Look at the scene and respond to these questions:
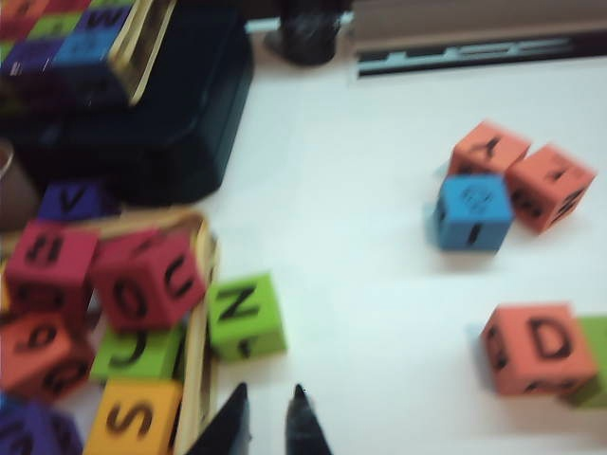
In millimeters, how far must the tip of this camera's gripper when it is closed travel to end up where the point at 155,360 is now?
234

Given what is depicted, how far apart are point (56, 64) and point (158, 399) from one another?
307 mm

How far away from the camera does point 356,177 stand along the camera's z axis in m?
0.462

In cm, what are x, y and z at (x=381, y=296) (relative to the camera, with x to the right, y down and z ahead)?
(6.1, 5.9, 37.3)

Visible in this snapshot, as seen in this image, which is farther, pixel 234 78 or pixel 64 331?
pixel 234 78

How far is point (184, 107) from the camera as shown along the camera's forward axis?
0.415m

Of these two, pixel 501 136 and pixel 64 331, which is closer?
pixel 64 331

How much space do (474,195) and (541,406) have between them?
0.549ft

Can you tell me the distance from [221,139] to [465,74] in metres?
0.324

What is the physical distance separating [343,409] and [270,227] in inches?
7.32

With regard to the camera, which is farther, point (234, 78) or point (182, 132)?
point (234, 78)

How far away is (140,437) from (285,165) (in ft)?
0.995

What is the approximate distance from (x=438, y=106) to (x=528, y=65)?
0.461ft

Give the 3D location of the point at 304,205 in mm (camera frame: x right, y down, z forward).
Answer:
(-7, -24, 445)

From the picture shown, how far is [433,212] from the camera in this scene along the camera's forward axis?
16.66 inches

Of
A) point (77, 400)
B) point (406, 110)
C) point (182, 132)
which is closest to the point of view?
point (77, 400)

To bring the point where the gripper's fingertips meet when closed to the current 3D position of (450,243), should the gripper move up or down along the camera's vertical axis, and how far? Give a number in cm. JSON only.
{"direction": "up", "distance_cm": 2.5}

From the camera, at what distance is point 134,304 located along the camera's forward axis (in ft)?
0.957

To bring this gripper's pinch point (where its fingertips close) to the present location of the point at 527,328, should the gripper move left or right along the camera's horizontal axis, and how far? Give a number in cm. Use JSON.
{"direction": "right", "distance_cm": 15.6}

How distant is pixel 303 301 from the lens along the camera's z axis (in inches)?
14.82

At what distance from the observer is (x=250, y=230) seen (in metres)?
0.431

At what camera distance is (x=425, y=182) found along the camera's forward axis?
1.470 ft

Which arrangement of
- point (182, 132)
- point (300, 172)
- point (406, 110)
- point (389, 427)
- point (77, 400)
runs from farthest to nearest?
point (406, 110), point (300, 172), point (182, 132), point (77, 400), point (389, 427)

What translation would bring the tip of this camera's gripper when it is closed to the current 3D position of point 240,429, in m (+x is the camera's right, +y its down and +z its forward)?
(-0.004, 0.001, -0.011)

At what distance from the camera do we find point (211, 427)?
0.081 metres

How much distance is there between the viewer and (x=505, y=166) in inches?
15.14

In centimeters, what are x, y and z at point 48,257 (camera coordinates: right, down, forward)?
(-18.7, 2.0, 30.8)
